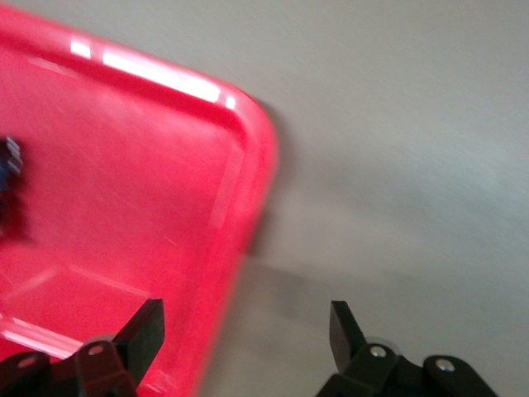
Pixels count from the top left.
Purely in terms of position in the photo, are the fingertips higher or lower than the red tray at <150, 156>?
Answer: lower
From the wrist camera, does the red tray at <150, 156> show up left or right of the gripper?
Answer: left
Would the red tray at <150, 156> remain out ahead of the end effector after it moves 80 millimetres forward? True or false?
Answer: false
